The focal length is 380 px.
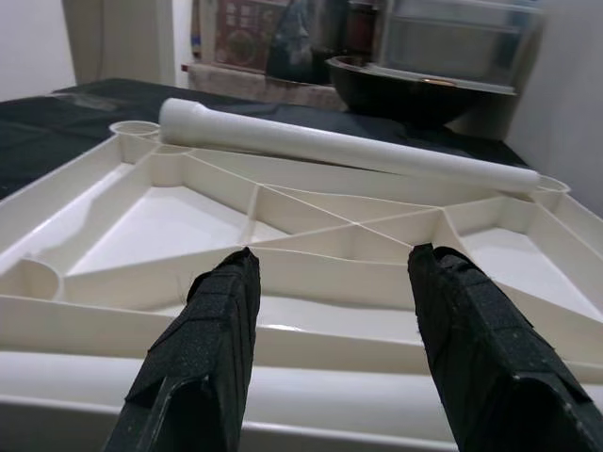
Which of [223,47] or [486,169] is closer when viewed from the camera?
[486,169]

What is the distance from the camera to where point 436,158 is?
0.344m

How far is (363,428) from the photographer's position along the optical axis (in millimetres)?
130

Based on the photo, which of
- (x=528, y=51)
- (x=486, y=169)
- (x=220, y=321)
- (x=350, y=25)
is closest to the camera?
(x=220, y=321)

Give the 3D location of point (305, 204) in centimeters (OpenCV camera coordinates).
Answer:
(0.2, -1.0, 28.9)

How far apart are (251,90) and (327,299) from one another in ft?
3.007

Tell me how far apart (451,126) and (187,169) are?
0.630 meters

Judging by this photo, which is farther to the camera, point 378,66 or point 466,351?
point 378,66

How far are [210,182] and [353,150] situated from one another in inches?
5.17

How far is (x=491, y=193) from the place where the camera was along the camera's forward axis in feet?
1.198

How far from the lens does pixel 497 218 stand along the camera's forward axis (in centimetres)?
37.2

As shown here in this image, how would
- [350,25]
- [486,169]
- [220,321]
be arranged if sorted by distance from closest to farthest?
[220,321] → [486,169] → [350,25]

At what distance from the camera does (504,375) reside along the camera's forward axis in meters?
0.059

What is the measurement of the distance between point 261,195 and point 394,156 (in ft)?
0.415

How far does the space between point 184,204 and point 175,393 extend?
0.287 m

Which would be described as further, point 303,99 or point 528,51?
point 303,99

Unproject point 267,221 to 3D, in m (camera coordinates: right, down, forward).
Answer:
(-0.029, 0.003, 0.305)

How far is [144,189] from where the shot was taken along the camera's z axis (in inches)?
13.39

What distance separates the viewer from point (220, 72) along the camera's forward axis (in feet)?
3.384

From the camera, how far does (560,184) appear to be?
379 mm

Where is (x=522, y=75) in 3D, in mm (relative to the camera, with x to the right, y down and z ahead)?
(359, -233, 618)

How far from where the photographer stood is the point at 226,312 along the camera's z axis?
0.233 feet

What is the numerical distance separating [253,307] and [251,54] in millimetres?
1040
